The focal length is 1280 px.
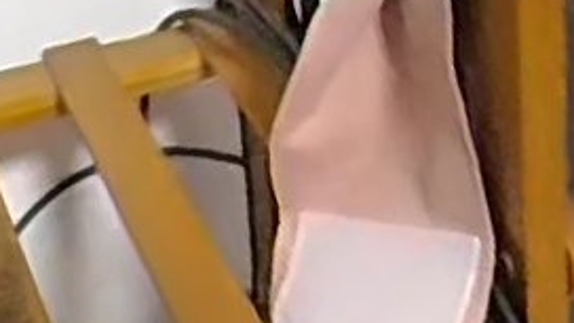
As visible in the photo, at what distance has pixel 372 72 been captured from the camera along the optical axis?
1.112ft

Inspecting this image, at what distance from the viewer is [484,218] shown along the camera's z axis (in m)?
0.317

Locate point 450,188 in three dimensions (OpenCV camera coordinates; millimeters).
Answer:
(40, 7, 323)

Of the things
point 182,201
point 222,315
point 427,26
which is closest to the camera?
point 427,26

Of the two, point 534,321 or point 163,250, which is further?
point 163,250

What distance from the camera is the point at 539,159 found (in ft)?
1.000

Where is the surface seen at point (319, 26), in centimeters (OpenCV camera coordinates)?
(0.8, -3.4, 32.5)

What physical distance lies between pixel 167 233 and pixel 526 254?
0.105 m

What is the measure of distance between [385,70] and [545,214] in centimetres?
5.8

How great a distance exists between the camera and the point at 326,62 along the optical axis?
328mm

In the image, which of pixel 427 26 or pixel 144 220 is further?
pixel 144 220

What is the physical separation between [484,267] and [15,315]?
0.415 ft

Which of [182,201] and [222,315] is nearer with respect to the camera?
[222,315]

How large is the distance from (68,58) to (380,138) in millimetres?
152

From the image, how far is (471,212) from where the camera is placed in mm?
319

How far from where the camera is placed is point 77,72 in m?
0.441

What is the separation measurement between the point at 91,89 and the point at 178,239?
9.1cm

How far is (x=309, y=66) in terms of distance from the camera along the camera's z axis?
32.9 centimetres

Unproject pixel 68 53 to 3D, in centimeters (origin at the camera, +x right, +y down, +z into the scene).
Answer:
(-7.8, -3.9, 45.4)

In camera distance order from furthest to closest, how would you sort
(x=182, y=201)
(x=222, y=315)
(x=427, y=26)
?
(x=182, y=201)
(x=222, y=315)
(x=427, y=26)

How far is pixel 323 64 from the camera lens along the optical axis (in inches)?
12.93

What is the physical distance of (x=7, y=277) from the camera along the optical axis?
358 millimetres
